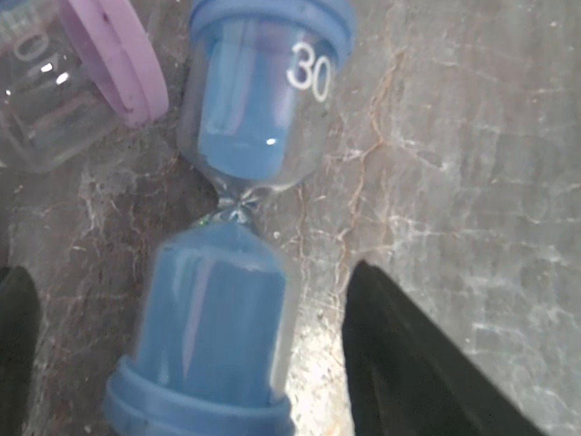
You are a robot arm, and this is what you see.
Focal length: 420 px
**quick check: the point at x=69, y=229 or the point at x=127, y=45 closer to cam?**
Looks like the point at x=127, y=45.

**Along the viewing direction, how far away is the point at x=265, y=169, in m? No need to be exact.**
Estimated at 0.11 m.

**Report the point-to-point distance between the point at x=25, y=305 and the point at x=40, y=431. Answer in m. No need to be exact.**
About 0.04 m, straight-line.

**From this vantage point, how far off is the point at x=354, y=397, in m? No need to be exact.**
I'd estimate 0.10 m.

